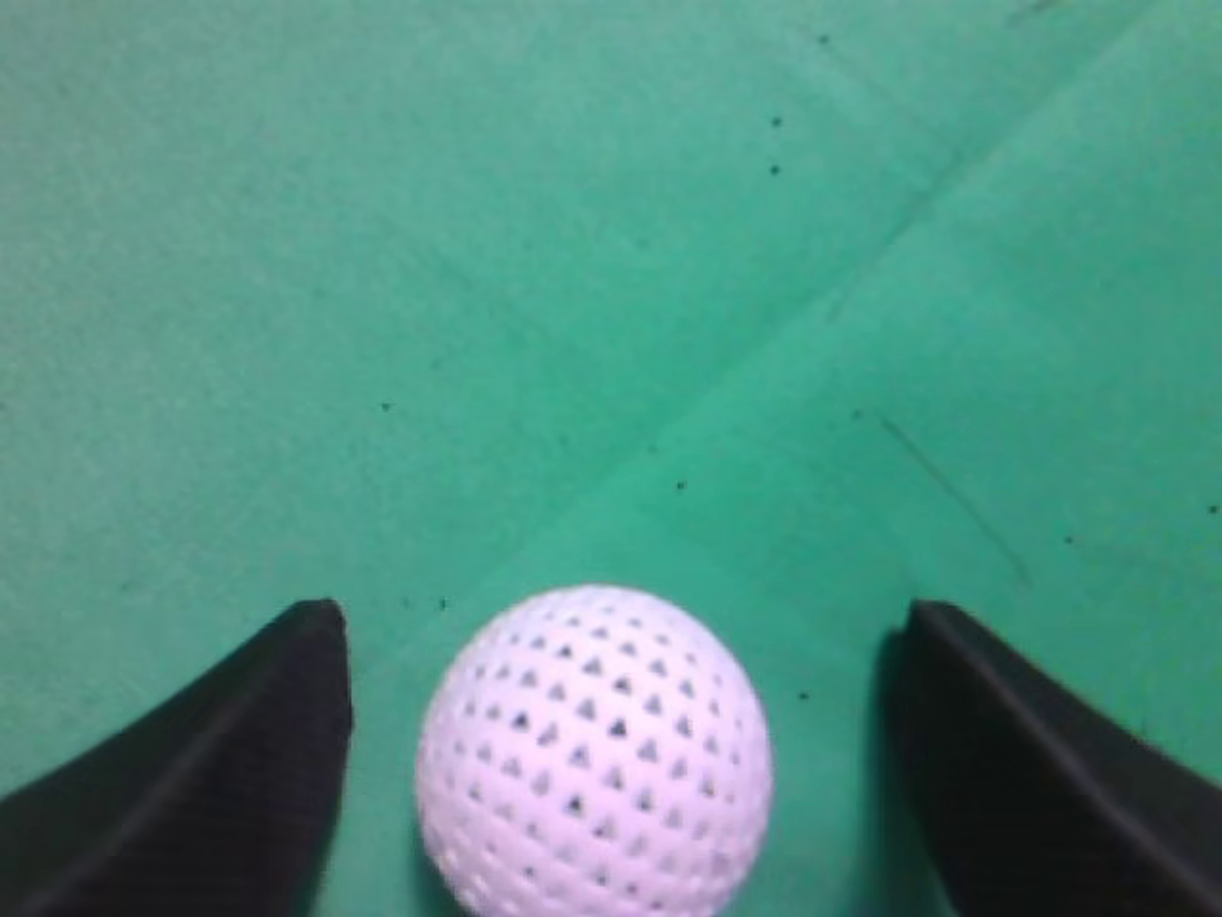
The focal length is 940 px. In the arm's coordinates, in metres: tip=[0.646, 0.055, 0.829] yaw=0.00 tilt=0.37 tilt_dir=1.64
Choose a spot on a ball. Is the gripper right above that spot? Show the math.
Ball: at (596, 749)
Going straight down, the gripper lands at: (629, 674)
Gap right in the image ≈ -0.003 m
Gap up in the image ≈ 0.000 m
Image right, in the arm's axes = (cos(yaw), sin(yaw)) = (cos(0.00), sin(0.00)) = (1.000, 0.000)
Image up, in the arm's axes = (-sin(yaw), cos(yaw)) = (0.000, 1.000)
Move = gap right × image right + gap up × image up = -0.003 × (1.000, 0.000) + 0.000 × (0.000, 1.000) = (-0.003, 0.000) m
New position = tip + move = (0.646, 0.055) + (-0.003, 0.000) = (0.643, 0.055) m
Length of the move = √((-0.003)² + 0.000²) = 0.003 m
Lined up (within 0.02 m)? 0.003 < 0.02, so yes
